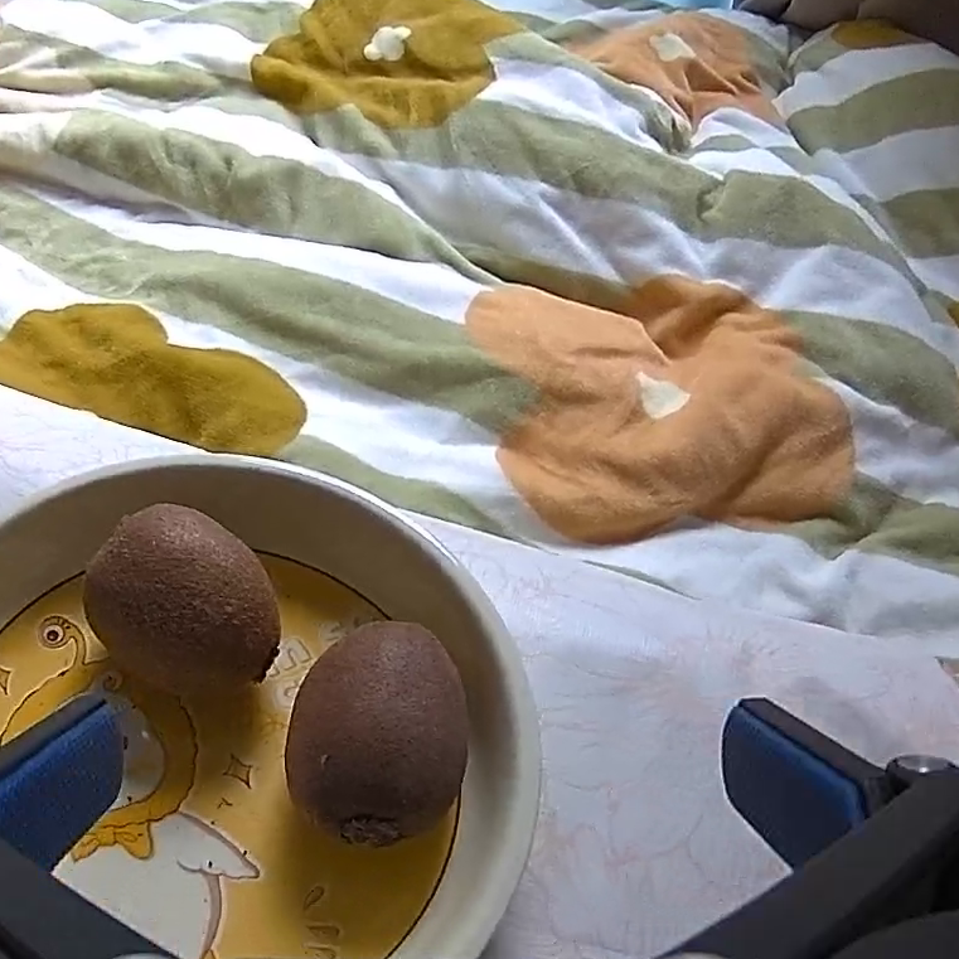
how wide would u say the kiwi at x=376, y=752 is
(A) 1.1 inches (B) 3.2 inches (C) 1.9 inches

C

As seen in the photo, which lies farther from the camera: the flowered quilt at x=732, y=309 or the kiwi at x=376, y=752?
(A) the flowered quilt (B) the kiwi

A

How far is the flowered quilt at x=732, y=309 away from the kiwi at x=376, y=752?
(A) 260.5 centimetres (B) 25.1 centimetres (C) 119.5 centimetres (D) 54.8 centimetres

D

